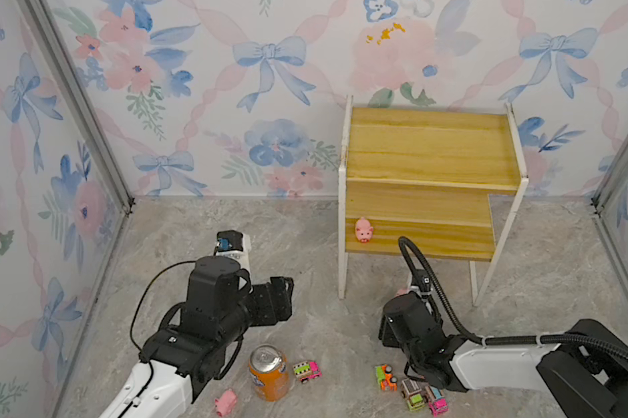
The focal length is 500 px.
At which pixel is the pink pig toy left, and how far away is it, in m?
(228, 400), 0.891 m
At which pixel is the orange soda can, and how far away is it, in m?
(268, 370), 0.834 m
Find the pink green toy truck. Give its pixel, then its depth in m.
(308, 370), 0.918 m
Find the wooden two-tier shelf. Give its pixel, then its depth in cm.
(420, 182), 79.8 cm
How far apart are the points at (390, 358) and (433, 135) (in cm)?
42.8
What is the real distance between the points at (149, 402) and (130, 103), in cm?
75.6
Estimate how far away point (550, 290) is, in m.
1.074
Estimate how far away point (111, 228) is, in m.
1.233
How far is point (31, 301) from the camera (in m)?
0.910
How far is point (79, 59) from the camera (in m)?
0.979
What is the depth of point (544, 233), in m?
1.172
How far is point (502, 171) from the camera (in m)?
0.831
